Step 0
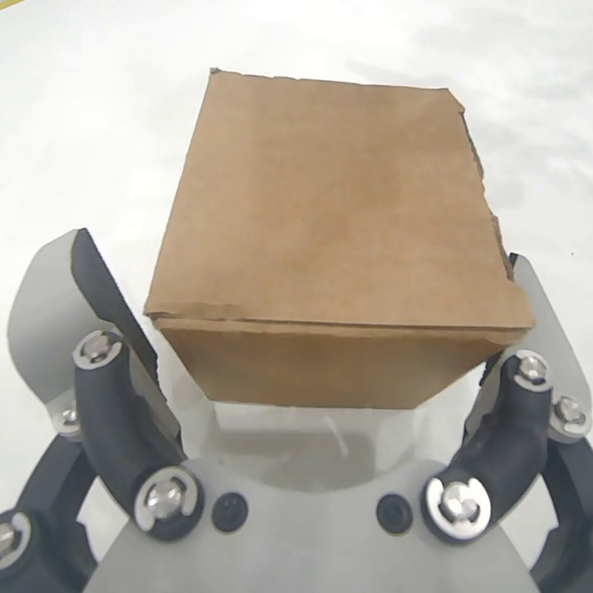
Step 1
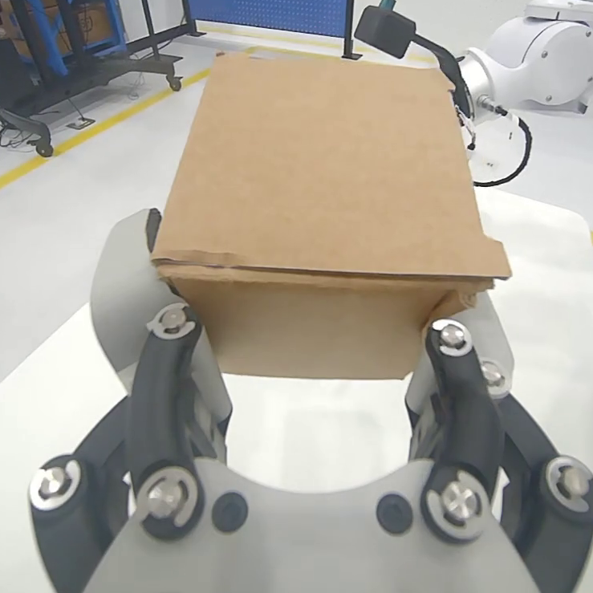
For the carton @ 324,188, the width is eight centimetres.
